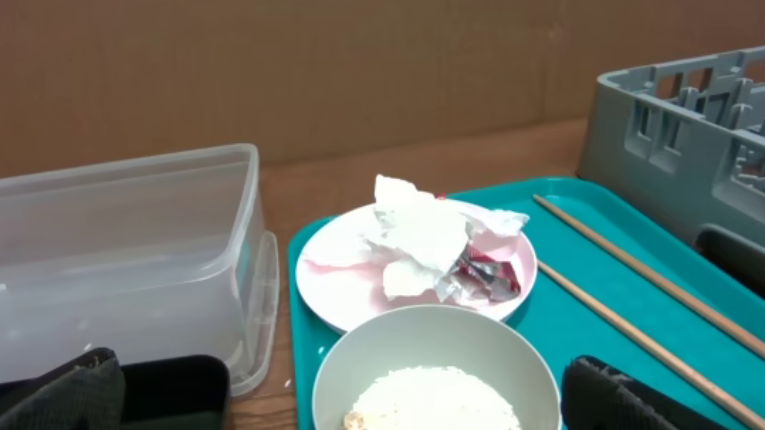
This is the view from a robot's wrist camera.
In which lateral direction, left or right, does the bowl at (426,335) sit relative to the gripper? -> right
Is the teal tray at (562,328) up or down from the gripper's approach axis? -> down
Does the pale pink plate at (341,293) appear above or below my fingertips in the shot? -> above
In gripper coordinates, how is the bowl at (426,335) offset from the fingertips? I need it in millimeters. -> right by 50 millimeters, down by 117 millimeters, forward by 146 millimeters
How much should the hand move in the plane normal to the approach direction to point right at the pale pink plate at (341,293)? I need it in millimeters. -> left by 2 millimeters, down by 146 millimeters
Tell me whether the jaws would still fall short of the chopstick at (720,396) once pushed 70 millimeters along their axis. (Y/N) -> Y
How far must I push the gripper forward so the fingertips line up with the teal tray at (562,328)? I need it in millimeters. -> around 173 millimeters
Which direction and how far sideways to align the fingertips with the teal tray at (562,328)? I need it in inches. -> right by 5.8 inches
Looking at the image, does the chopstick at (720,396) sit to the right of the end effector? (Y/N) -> Y
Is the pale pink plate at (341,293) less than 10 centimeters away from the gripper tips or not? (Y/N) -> N
